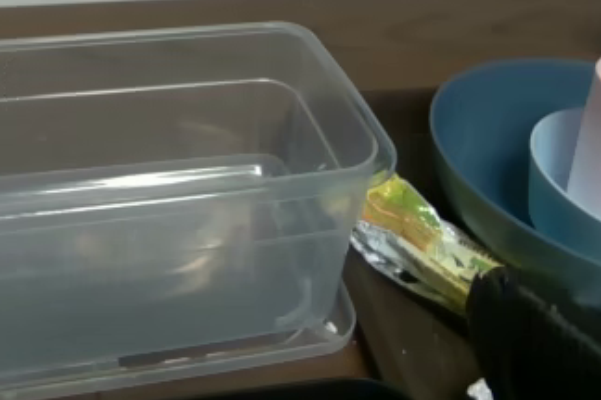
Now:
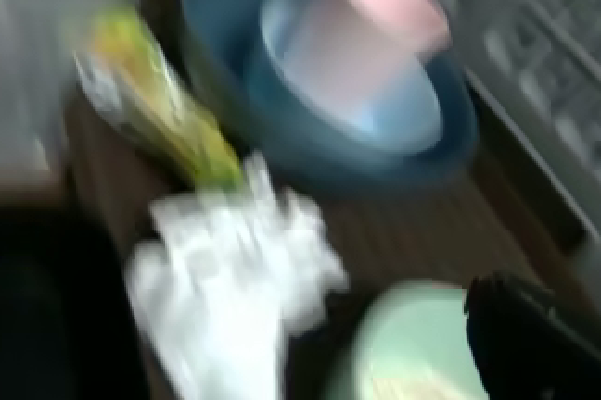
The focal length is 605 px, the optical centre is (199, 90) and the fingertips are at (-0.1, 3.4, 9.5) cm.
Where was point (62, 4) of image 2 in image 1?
[327, 186]
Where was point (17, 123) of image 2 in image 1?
[300, 302]
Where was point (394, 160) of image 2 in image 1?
out of view
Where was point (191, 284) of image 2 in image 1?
out of view
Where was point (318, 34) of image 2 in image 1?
out of view
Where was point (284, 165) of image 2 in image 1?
out of view
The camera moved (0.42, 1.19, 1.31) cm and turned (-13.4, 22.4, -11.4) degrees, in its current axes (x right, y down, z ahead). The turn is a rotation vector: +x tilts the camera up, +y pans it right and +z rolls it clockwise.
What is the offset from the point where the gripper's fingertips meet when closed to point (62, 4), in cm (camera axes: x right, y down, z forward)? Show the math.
In image 1: (327, 186)
Lens distortion: small
Corrected for the turn = (327, 186) rotated by (13.4, -22.4, 11.4) degrees = (81, 42)
Shift in y = 42 - 4 = 38 px
Pixels from centre = 42 - 90 = -48 px
Depth = (focal length * move down - pixels from centre * move ahead) / shift = (605 * 1.19 - (-48) * 1.31) / 38 = (719.95 - (-62.88)) / 38 = 782.83 / 38 = 20.6 cm
Right of the camera = (x - centre x) * depth / focal length = (62 - 199) * 20.6 / 605 = -4.7 cm
Down from the camera = (y - centre y) * depth / focal length = (4 - 90) * 20.6 / 605 = -2.9 cm
From the fingertips = (right, down, depth) - fingertips = (-4.7, -2.9, 20.6) - (-0.1, 3.4, 9.5) = (-4.6, -6.3, 11.1) cm
Would closing now pinch that exact spot? no
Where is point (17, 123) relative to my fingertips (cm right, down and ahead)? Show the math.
In image 1: (300, 302)
Lens distortion: small, but the parallax is too slight for a reliable depth
Depth by eye: about 25.7 cm
Right of the camera = (x - centre x) * depth / focal length = (17 - 199) * 25.7 / 605 = -7.7 cm
Down from the camera = (y - centre y) * depth / focal length = (123 - 90) * 25.7 / 605 = 1.4 cm
From the fingertips = (right, down, depth) - fingertips = (-7.7, 1.4, 25.7) - (-0.1, 3.4, 9.5) = (-7.6, -2.0, 16.2) cm
Would closing now pinch that exact spot? no
